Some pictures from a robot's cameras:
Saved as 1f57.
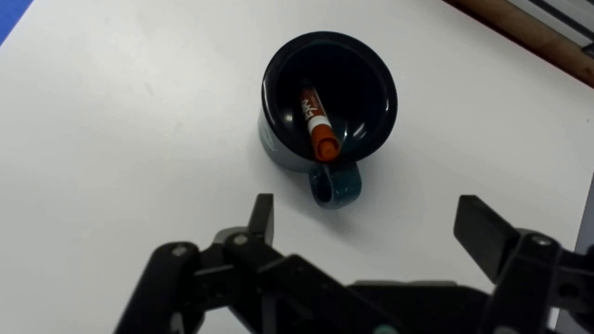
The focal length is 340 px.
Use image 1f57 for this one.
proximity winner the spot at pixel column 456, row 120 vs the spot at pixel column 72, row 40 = the spot at pixel column 72, row 40
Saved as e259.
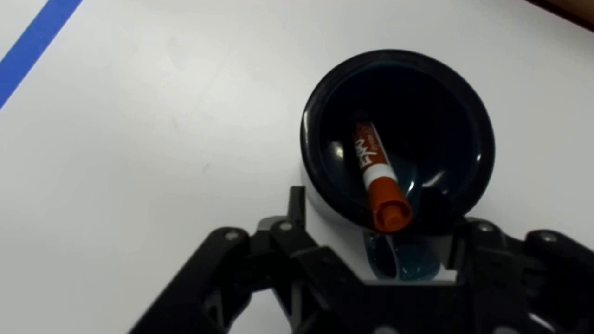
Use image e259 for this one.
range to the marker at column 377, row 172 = 17.9 centimetres
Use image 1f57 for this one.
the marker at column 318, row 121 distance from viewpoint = 25.1 centimetres
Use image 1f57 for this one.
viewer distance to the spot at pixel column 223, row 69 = 33.7 centimetres
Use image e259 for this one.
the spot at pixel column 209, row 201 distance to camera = 26.5 centimetres
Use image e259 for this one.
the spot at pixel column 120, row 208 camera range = 26.1 centimetres
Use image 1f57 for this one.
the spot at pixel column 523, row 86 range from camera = 40.5 centimetres
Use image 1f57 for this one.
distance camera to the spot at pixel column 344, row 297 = 8.1 centimetres
